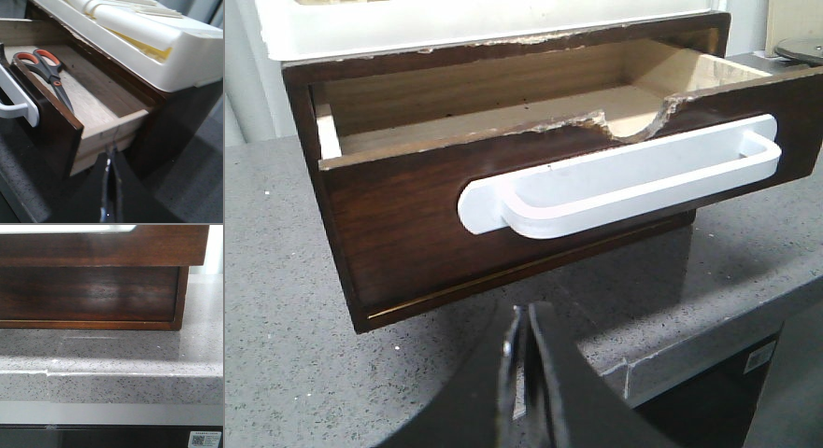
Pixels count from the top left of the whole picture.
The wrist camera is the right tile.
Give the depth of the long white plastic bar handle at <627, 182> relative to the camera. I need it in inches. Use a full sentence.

The distance between the lens and the long white plastic bar handle at <627, 182> is 9.8 in.

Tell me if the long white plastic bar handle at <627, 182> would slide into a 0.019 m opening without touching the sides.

nope

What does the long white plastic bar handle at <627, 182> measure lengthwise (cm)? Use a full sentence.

Measured along its longest side, the long white plastic bar handle at <627, 182> is about 18.0 cm.

